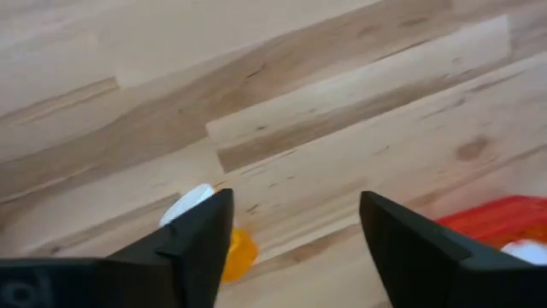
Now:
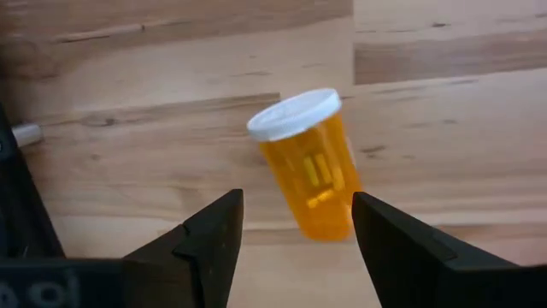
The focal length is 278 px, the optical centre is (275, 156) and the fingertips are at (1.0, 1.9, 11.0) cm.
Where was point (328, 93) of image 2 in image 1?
[207, 187]
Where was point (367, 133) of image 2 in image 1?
[246, 199]
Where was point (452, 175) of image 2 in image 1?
[305, 208]
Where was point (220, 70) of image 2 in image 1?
[134, 189]
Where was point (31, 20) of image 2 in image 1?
out of view
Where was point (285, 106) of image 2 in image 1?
[183, 201]
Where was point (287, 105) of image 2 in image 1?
[185, 199]
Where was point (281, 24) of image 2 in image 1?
[165, 151]
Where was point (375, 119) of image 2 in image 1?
[246, 189]
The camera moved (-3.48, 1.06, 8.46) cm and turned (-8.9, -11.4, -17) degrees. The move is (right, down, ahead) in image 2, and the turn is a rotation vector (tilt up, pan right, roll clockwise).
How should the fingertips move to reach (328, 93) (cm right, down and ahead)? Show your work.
Match in image 1: (207, 187)
Lens distortion: small
With the camera's turn undone = (207, 187) rotated by (8.9, 11.4, 17) degrees = (263, 131)
Shift in x = 263 - 328 = -65 px
Pixels from centre = 263 - 275 = -12 px
Depth = (focal length · move right - pixels from centre · move ahead) / shift = (278 · (-3.48) - (-12) · 8.46) / (-65) = (-967.44 - (-101.52)) / (-65) = -865.92 / (-65) = 13.3 cm
Right of the camera = (x - centre x) · depth / focal length = (328 - 275) · 13.3 / 278 = 2.5 cm
Down from the camera = (y - centre y) · depth / focal length = (93 - 156) · 13.3 / 278 = -3.0 cm
From the fingertips = (right, down, depth) - fingertips = (2.5, -3.0, 13.3) - (1.0, 1.9, 11.0) = (1.5, -4.9, 2.3) cm
Is that point where the fingertips would close? no
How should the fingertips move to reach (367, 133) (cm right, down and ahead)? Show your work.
Match in image 1: (246, 199)
Lens distortion: small
With the camera's turn undone = (246, 199) rotated by (8.9, 11.4, 17) degrees = (296, 154)
Shift in x = 296 - 367 = -71 px
Pixels from centre = 296 - 275 = 21 px
Depth = (focal length · move right - pixels from centre · move ahead) / shift = (278 · (-3.48) - 21 · 8.46) / (-71) = (-967.44 - 177.66) / (-71) = -1145.1 / (-71) = 16.1 cm
Right of the camera = (x - centre x) · depth / focal length = (367 - 275) · 16.1 / 278 = 5.3 cm
Down from the camera = (y - centre y) · depth / focal length = (133 - 156) · 16.1 / 278 = -1.3 cm
From the fingertips = (right, down, depth) - fingertips = (5.3, -1.3, 16.1) - (1.0, 1.9, 11.0) = (4.3, -3.2, 5.1) cm
Is that point where the fingertips would close? no
